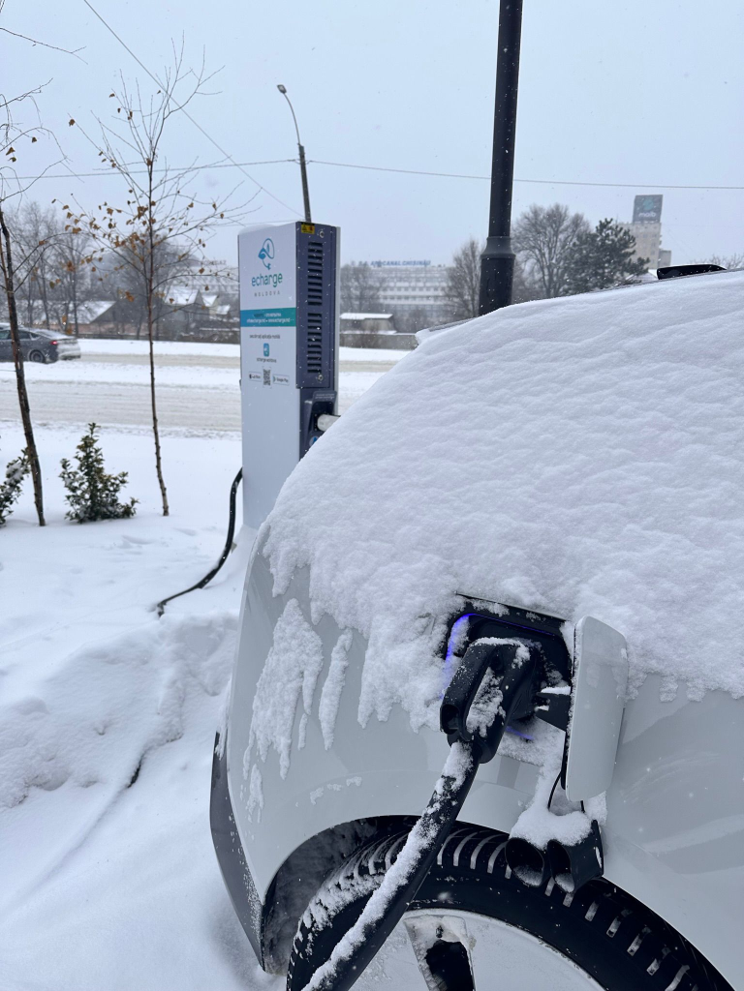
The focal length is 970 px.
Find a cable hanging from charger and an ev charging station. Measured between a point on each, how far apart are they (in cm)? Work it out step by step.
Cable hanging from charger: at (221, 557), depth ~ 431.4 cm
Ev charging station: at (286, 352), depth ~ 444.9 cm
Gap in the image plane ~ 97.3 cm
Depth gap = 444.9 - 431.4 = 13.5 cm
Straight-line distance = sqrt(gap in the image plane**2 + depth gap**2) = sqrt(97.3**2 + 13.5**2) = 98.2 cm
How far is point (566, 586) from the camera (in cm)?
189.0
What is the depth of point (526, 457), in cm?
200.3
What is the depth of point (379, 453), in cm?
215.8
